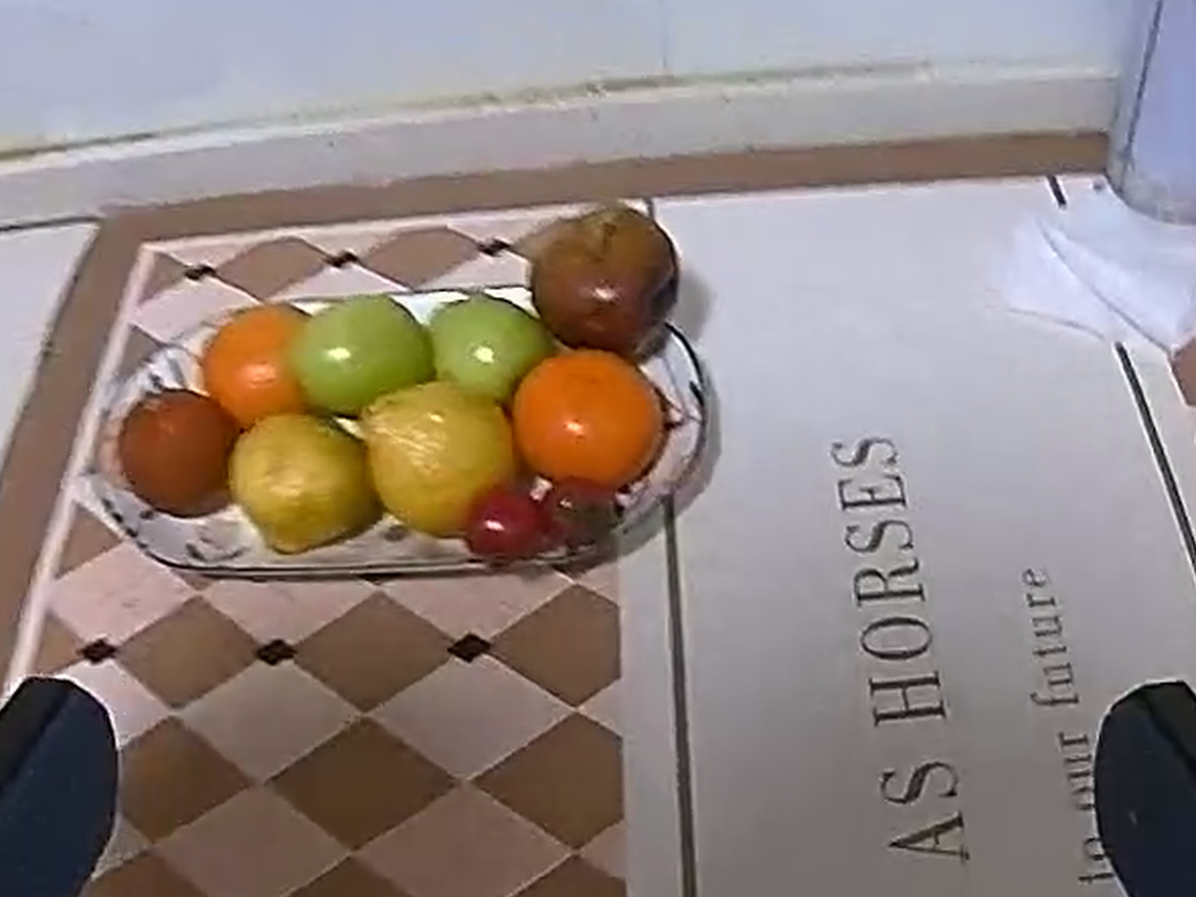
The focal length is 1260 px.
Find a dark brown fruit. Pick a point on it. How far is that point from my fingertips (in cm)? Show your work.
Where the fingertips would meet: at (611, 687), depth: about 12.9 cm
Dark brown fruit: at (604, 276), depth: about 51.4 cm
Ahead = object depth - fingertip depth = 51.4 - 12.9 = 38.5 cm
Right of the fingertips: about 0.0 cm
Down from the fingertips: about -6.3 cm
Total distance = sqrt(ahead^2 + right^2 + down^2) = sqrt(38.5^2 + 0.0^2 + (-6.3)^2) = 39.0 cm
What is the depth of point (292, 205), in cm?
68.8
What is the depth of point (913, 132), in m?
0.68
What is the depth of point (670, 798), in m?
0.43
